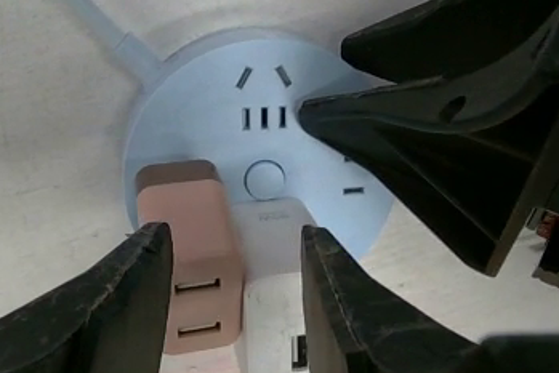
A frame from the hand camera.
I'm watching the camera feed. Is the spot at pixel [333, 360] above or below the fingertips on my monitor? below
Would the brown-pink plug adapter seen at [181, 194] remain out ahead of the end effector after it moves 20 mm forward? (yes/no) yes
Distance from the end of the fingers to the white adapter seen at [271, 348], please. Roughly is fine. 47 mm
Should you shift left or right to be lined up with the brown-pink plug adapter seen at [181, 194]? left
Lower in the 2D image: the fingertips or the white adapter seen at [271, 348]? the white adapter seen at [271, 348]
